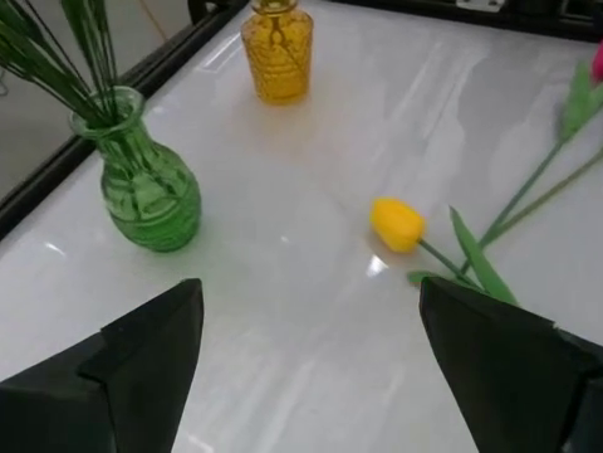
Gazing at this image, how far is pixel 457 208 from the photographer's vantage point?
1.179 feet

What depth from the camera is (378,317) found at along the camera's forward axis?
303 millimetres

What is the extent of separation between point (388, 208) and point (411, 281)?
0.196 feet

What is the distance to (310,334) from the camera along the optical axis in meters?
0.298

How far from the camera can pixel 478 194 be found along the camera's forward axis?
367 mm

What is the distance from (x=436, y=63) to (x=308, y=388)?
15.54 inches

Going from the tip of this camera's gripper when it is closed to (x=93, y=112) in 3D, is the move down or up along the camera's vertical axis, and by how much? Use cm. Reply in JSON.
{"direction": "up", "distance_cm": 9.0}

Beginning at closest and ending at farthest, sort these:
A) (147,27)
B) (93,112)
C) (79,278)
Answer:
(93,112) < (79,278) < (147,27)

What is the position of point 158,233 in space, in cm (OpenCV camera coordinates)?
(-11.3, 0.6, 31.4)

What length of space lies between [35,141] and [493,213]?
2.071m

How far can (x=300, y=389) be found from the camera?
27.5cm

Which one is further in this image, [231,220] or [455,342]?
[231,220]

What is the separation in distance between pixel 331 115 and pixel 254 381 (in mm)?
287

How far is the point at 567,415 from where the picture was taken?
63 millimetres

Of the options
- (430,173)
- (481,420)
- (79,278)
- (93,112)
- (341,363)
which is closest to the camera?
(481,420)

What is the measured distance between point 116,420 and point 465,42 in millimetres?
559

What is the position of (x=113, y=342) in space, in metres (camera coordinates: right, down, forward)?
(-0.032, 0.020, 0.067)

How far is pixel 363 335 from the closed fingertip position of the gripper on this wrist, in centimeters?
19.9

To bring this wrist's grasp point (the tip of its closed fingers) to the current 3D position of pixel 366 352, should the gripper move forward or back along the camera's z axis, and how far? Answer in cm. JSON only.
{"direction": "forward", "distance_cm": 17.8}

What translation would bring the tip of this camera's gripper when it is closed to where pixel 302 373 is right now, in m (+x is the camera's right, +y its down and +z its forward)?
(-0.002, 0.081, 0.171)

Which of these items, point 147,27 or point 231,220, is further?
point 147,27

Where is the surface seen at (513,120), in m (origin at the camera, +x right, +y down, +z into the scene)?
(0.211, -0.106, 0.421)

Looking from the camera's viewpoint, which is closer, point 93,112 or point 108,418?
point 108,418

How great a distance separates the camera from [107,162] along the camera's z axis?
0.897 feet

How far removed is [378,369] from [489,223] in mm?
158

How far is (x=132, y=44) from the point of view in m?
2.253

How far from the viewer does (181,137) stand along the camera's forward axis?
436 mm
